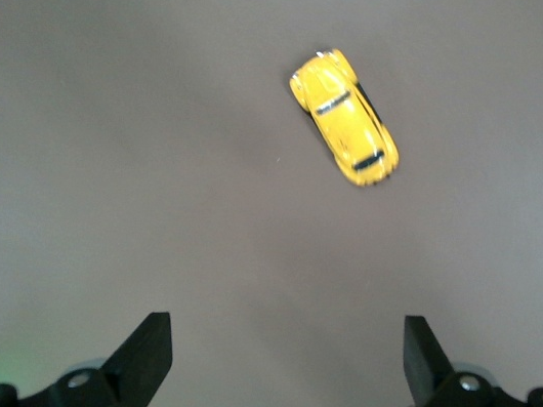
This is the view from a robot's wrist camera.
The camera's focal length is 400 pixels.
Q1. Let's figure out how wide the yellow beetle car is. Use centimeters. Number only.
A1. 4.3

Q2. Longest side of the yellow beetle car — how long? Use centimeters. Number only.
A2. 10.6

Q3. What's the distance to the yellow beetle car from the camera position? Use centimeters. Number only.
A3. 29.0

